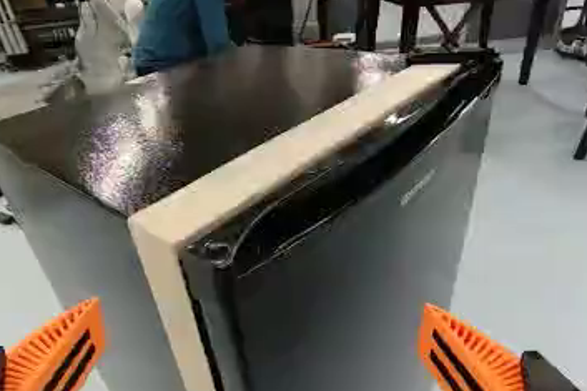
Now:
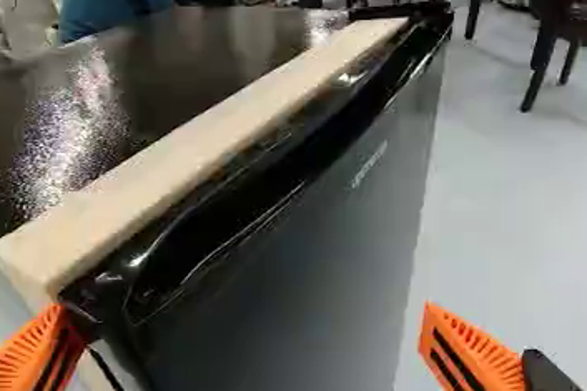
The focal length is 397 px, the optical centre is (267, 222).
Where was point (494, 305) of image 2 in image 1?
[535, 349]
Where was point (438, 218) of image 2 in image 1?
[480, 258]
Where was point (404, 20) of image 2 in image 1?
[456, 67]
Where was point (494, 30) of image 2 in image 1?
[550, 77]
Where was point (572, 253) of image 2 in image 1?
out of view
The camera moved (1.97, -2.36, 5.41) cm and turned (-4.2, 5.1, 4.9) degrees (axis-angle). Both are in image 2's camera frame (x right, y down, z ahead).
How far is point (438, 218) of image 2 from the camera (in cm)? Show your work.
Same point in image 1: (480, 258)
Lens distortion: small
With the camera's turn undone = (480, 258) rotated by (4.2, -5.1, -4.9) degrees = (437, 212)
Disparity in y = 212 - 218 = -6 px, too small to triangulate
Depth by eye: about 134.6 cm
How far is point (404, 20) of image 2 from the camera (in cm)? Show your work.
Same point in image 1: (456, 67)
Lens distortion: small
With the camera's turn undone = (456, 67) rotated by (4.2, -5.1, -4.9) degrees = (405, 25)
Disparity in y = 25 - 20 = 5 px, too small to triangulate
Depth by eye: about 40.9 cm
